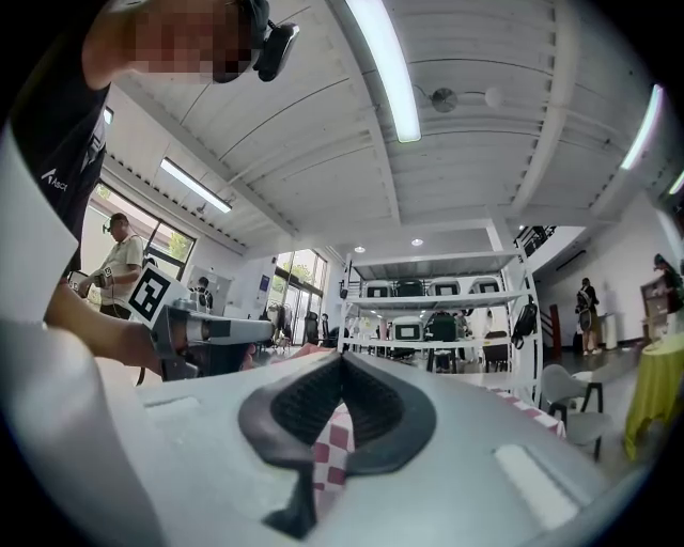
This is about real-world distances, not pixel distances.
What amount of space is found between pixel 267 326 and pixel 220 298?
3853 millimetres

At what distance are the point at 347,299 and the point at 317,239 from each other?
1.688m

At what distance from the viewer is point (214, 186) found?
2.063m

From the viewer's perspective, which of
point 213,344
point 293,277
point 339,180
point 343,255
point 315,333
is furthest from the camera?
point 343,255

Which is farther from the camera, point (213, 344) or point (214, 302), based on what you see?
point (214, 302)

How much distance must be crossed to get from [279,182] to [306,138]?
79.7cm

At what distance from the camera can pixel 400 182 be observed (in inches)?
75.61

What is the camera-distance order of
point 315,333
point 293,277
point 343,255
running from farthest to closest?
point 343,255
point 293,277
point 315,333

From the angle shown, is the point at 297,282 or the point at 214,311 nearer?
the point at 214,311

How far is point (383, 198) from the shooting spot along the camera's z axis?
2.215 metres

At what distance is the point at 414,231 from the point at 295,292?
469.1cm

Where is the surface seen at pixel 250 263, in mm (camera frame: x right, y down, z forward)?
(-2590, -275, 4227)

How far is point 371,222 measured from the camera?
2680mm

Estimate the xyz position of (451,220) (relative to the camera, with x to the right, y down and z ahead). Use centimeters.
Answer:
(165.0, -79.0, 209.7)

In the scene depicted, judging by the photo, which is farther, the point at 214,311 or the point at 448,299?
the point at 214,311

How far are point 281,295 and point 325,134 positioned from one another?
4.862 metres

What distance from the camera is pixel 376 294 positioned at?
183.0cm

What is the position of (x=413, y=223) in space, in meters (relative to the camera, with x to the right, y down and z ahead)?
(1.108, -0.768, 2.338)

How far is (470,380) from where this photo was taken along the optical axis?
1.201 metres

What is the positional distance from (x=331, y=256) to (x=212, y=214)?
454.9 centimetres

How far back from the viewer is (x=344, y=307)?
174.0 centimetres

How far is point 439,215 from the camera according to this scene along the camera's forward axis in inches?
86.74

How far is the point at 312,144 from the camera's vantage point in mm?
1540
